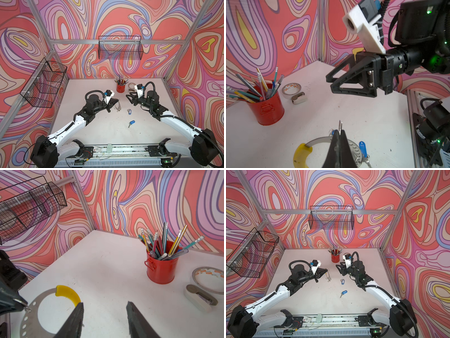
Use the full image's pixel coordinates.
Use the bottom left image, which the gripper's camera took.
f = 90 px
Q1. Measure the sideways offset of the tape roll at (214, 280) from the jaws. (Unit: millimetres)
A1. Maybe 350 millimetres to the right.

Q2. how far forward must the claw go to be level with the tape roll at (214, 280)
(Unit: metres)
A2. Around 0.161 metres forward.

